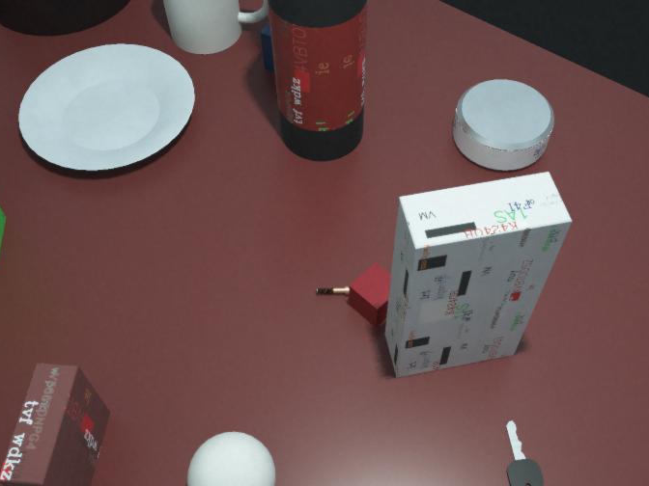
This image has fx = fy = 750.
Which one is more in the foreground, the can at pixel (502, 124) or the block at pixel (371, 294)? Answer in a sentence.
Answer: Between the can at pixel (502, 124) and the block at pixel (371, 294), the one that comes first in depth is the block.
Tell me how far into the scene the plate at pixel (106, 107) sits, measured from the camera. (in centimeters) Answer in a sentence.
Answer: The estimated depth of the plate at pixel (106, 107) from the camera is 70.8 centimeters.
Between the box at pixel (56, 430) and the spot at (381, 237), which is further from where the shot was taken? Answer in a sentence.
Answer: As for the spot at (381, 237) and the box at pixel (56, 430), the farther away is the spot at (381, 237).
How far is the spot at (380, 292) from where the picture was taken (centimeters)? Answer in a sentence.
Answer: Measured from the camera, the spot at (380, 292) is 56.1 centimeters away.
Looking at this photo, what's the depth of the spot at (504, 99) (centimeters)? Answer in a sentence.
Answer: The spot at (504, 99) has a depth from the camera of 66.1 centimeters.
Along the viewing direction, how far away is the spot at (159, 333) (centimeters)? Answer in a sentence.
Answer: Along the camera's viewing axis, the spot at (159, 333) is 57.8 centimeters out.
